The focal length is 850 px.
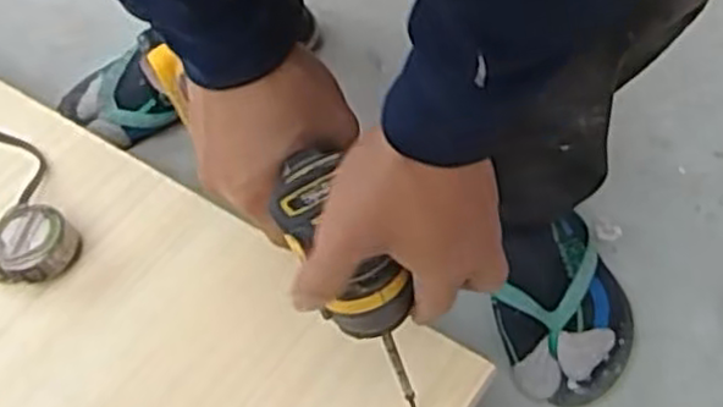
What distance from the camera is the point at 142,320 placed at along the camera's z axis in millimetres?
697

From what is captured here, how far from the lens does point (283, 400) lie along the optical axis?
0.626m

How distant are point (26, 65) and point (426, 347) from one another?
2.014 feet

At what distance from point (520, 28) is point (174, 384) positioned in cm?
43.7

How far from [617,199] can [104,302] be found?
0.456m

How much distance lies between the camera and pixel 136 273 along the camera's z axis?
2.376 ft

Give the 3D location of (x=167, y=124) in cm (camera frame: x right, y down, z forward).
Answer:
(-18.5, -7.8, 88.7)

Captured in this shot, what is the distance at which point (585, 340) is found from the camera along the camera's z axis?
26.74 inches

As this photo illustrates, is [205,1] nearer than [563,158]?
Yes

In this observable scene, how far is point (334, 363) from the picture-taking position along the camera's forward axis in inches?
24.84

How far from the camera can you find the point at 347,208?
15.41 inches

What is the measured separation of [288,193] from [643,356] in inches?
15.68

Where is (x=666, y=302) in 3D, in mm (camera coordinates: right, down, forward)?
(270, 88, 719)

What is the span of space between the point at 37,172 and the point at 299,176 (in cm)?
41.9

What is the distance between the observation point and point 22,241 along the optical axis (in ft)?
2.333

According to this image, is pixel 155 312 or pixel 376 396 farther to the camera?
pixel 155 312

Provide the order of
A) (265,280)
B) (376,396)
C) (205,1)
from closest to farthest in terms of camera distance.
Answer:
(205,1) → (376,396) → (265,280)

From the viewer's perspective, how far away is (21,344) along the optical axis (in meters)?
0.699

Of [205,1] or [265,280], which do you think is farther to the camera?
[265,280]

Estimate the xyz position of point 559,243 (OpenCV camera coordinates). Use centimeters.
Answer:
(17.2, 3.5, 71.5)

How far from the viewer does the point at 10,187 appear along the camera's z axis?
0.780 metres

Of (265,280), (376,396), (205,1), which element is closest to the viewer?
(205,1)

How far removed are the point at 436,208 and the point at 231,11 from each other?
13.7 cm
